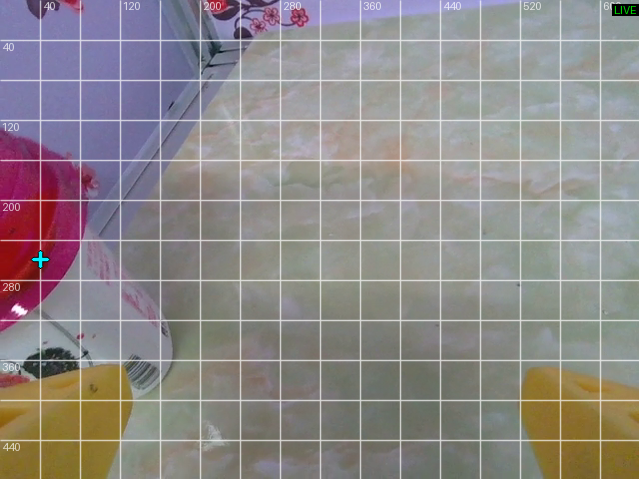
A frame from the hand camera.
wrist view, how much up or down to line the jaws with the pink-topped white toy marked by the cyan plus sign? 0.013 m up
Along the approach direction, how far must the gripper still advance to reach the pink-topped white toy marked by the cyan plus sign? 0.024 m
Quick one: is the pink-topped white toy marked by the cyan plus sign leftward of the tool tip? Yes
